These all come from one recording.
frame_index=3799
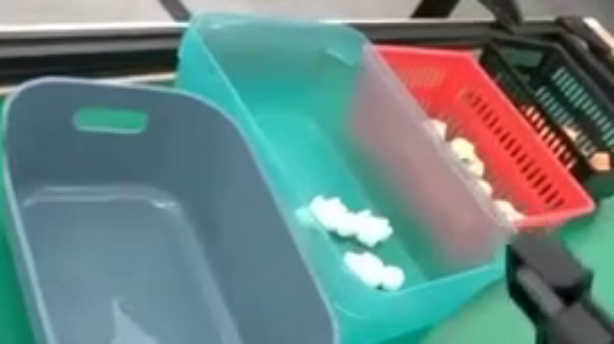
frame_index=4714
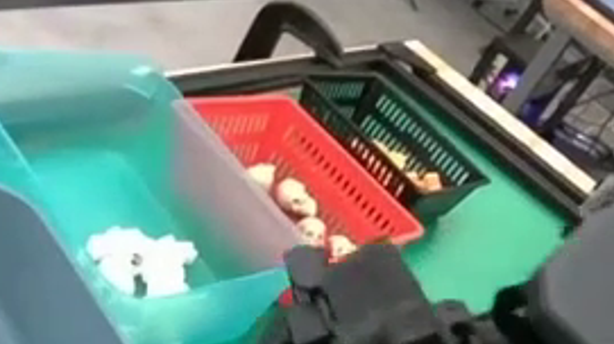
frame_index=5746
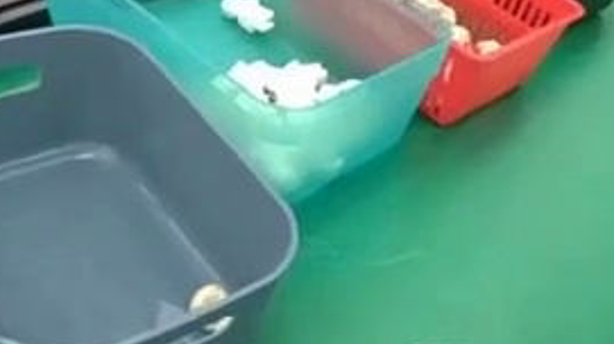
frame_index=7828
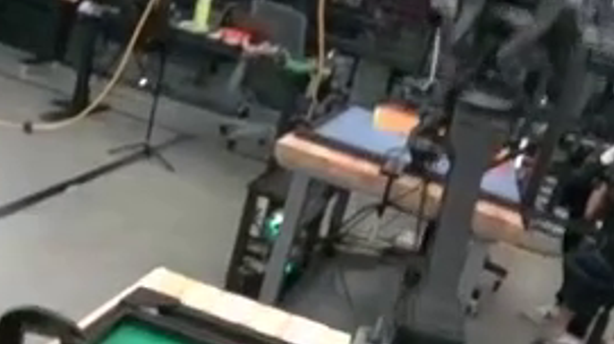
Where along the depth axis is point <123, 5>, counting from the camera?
420.5 cm
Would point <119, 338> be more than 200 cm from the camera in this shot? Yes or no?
No
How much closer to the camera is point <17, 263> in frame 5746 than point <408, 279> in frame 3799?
12.8 cm
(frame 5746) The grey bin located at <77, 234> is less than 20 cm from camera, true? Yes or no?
No
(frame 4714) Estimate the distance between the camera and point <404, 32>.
392.4 cm
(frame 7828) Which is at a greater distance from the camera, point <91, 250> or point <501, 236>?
Point <91, 250>
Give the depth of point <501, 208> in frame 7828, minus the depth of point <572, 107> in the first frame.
161.1 cm
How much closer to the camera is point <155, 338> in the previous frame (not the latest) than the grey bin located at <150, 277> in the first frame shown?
11.9 cm
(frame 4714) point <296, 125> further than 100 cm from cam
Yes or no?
No
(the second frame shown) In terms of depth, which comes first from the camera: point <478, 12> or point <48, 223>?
Point <48, 223>
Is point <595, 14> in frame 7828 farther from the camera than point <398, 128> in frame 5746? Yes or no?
Yes
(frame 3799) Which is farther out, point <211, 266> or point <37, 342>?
Point <211, 266>
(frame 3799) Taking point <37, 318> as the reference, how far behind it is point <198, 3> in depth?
193.3 cm
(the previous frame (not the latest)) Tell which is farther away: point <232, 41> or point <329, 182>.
Point <232, 41>
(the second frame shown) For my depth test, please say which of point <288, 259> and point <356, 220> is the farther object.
Point <356, 220>
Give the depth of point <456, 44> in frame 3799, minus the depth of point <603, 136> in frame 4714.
-261.5 cm
